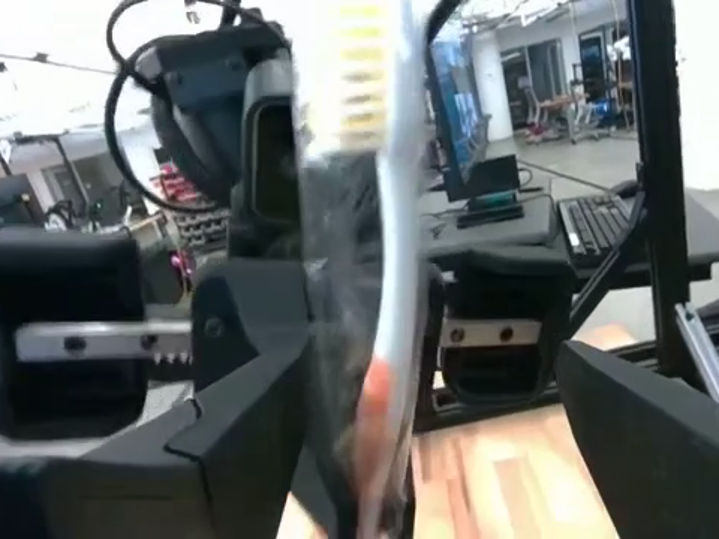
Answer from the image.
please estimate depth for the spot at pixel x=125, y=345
15.2 cm
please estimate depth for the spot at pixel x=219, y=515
6.4 cm
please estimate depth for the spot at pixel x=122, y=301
15.3 cm
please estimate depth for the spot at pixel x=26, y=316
14.3 cm
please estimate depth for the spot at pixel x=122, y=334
15.2 cm
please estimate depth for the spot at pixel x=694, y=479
6.2 cm
